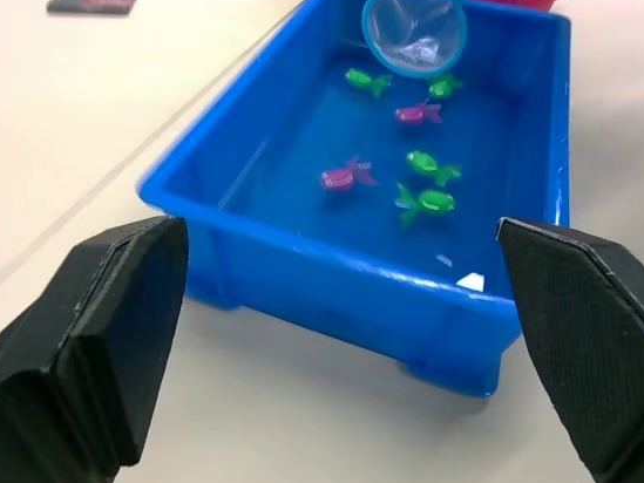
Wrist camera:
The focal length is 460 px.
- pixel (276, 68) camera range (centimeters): 32.0
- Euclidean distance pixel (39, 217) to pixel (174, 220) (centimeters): 27.0
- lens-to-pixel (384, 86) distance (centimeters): 38.8
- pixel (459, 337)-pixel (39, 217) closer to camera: pixel (459, 337)
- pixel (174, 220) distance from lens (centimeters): 8.8
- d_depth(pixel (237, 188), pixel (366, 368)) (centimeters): 6.1
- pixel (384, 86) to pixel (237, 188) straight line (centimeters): 16.4
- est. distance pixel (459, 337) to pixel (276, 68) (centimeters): 21.7
